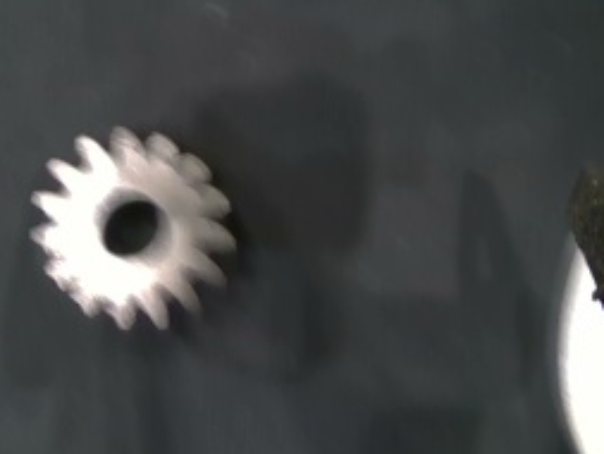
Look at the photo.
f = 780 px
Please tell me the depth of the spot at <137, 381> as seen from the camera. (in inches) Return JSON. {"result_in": 7.7}
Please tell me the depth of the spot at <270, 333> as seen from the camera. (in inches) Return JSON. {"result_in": 7.8}
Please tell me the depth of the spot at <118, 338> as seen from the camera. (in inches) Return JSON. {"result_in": 7.6}
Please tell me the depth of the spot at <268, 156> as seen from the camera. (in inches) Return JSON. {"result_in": 7.5}
